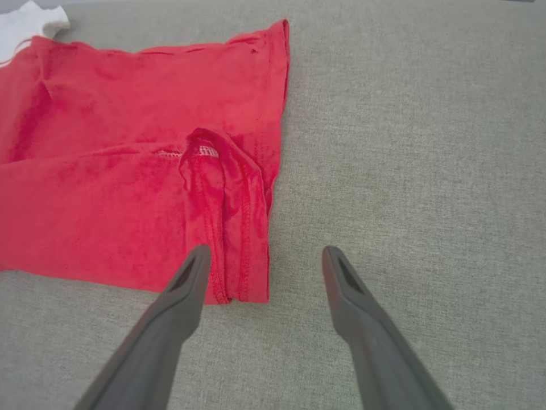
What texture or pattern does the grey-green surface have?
A fine, speckled, woven-looking texture

At what distance from the camera does the hem at pixel [234, 238] appear? Use mm. A rough figure will do.
Roughly 176 millimetres

dist pixel [322, 69] to pixel [58, 390]? Use mm. A rough figure will do.
Roughly 305 millimetres

What is the Euclidean distance between the hem at pixel [234, 238] and pixel [111, 84]? Use mm. A rough figure will do.
Roughly 183 millimetres

If I'm looking through this camera, how far away is pixel [58, 390]? Use mm. A rough figure will do.
Roughly 178 millimetres

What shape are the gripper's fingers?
The gripper's fingers are long and slender, with narrow, rounded tips.

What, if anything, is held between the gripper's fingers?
Nothing

